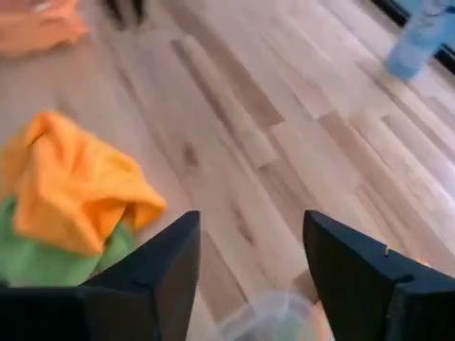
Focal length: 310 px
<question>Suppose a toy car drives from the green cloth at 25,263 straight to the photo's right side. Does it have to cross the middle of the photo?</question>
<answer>yes</answer>
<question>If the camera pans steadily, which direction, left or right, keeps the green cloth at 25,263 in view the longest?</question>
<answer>left</answer>
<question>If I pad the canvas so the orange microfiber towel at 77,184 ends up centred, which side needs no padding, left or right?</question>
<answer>right</answer>
